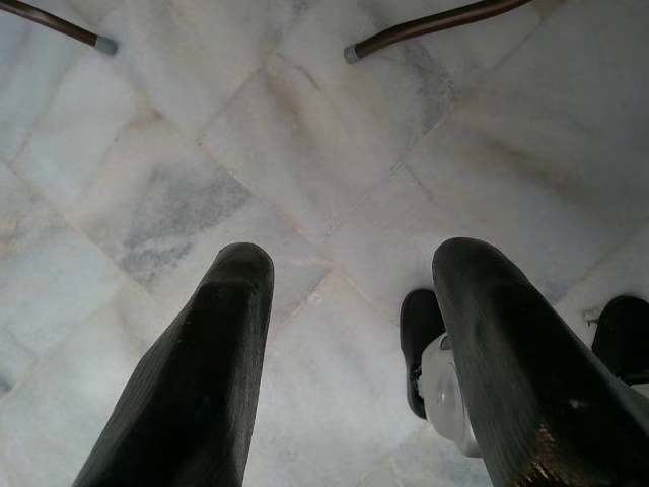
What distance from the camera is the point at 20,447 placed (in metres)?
0.752

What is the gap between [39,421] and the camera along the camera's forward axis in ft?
2.449

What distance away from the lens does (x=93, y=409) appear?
73.0 cm

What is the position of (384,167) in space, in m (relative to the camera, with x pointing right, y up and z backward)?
(0.095, 0.116, -0.658)

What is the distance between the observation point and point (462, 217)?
0.640 meters

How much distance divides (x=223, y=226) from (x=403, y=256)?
0.964 feet

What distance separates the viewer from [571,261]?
0.620 meters

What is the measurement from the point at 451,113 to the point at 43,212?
714mm

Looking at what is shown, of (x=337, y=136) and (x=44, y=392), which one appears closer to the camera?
(x=337, y=136)

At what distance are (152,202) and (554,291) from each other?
0.654 m

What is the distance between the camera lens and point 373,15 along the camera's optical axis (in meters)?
0.663

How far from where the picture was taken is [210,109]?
2.287ft

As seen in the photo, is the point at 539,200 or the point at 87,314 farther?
the point at 87,314

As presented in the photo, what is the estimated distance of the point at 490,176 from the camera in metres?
0.638

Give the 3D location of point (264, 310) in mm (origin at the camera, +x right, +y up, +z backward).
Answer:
(-13, -15, -92)

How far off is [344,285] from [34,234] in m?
0.555

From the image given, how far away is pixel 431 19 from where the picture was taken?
58.8cm

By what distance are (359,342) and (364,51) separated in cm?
45.0

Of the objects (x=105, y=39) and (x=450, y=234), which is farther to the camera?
(x=105, y=39)

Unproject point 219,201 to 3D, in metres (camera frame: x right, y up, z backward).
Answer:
(-0.172, 0.067, -0.693)

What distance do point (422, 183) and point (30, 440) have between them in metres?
0.808
